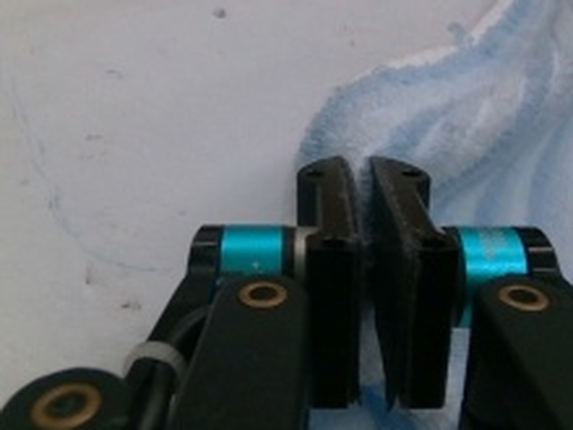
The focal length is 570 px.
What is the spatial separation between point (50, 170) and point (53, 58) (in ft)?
0.196

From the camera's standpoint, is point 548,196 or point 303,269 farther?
point 548,196

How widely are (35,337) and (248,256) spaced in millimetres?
86

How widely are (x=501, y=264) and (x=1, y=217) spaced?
0.465ft

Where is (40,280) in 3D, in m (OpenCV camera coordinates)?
(-0.066, 0.017, 0.154)

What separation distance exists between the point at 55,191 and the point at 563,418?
15.6 cm

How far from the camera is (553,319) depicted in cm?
6.6

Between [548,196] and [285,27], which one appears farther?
[285,27]

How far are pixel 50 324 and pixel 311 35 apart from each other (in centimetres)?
15.6

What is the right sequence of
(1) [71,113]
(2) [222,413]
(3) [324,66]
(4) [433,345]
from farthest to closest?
(3) [324,66], (1) [71,113], (4) [433,345], (2) [222,413]

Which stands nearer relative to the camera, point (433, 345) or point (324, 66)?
point (433, 345)

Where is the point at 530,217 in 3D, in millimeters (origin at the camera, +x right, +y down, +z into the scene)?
(72, 1, 165)

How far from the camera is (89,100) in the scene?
0.201m

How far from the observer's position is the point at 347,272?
8.1 centimetres

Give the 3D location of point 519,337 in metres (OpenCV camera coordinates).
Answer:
(0.026, 0.014, 0.063)

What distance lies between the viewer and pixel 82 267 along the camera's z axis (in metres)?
0.157

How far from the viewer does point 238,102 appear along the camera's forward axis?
0.674 ft

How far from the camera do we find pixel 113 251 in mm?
161

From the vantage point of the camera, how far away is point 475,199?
167 millimetres

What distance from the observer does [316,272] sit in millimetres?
82

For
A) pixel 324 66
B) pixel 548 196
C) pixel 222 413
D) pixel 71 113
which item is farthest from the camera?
pixel 324 66

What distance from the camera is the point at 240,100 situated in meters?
0.207

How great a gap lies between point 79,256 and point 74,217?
0.014 metres
